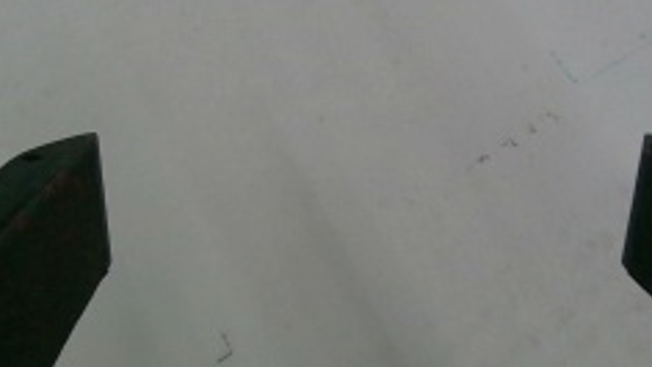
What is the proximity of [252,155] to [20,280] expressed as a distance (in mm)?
140

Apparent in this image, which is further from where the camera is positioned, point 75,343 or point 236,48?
point 236,48

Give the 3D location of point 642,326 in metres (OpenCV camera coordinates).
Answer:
(0.099, 0.045, 0.195)

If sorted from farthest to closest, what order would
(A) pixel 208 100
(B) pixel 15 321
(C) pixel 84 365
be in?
(A) pixel 208 100 → (C) pixel 84 365 → (B) pixel 15 321

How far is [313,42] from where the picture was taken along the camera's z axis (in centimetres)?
21.9

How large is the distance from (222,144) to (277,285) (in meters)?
0.052

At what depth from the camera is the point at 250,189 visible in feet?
0.677

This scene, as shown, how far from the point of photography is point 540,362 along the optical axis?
7.59 inches

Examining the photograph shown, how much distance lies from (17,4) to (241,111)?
100 millimetres

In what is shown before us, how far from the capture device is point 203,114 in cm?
21.3

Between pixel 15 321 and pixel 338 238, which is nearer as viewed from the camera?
pixel 15 321

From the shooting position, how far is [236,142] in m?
0.211

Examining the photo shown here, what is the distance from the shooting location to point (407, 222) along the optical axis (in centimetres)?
20.4

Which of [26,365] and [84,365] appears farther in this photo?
[84,365]

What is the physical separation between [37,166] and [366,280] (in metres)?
0.133

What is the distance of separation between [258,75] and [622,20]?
13.7 centimetres

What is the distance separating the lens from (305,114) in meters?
0.213

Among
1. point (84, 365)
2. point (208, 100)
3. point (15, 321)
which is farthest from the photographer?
point (208, 100)

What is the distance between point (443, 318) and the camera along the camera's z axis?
19.6 cm

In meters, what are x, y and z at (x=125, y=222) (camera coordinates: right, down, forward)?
(-0.068, 0.013, 0.204)

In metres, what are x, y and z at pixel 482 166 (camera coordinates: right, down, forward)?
(0.053, -0.006, 0.208)

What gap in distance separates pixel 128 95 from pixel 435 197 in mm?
115

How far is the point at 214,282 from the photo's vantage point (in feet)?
0.654
